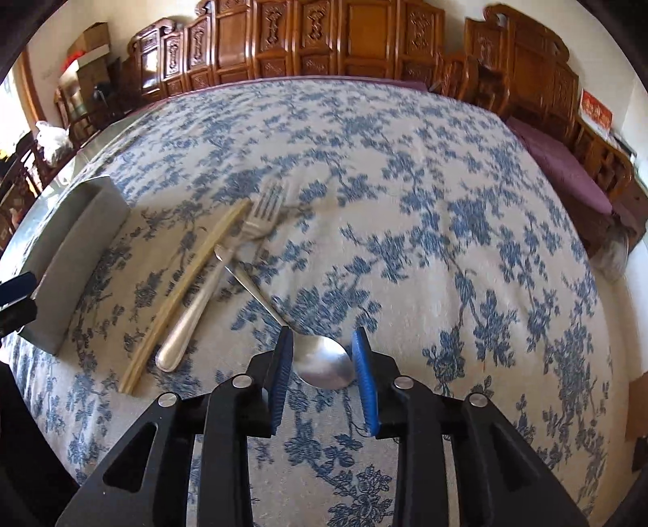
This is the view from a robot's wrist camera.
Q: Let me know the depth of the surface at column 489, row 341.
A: About 0.14m
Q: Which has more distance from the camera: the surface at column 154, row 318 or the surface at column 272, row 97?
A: The surface at column 272, row 97
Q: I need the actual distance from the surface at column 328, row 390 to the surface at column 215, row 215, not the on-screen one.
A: About 0.18m
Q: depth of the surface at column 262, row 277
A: About 0.17m
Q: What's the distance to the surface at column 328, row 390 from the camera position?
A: About 0.13m
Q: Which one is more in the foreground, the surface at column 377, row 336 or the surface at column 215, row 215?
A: The surface at column 377, row 336
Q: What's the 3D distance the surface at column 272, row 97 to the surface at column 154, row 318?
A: About 0.47m
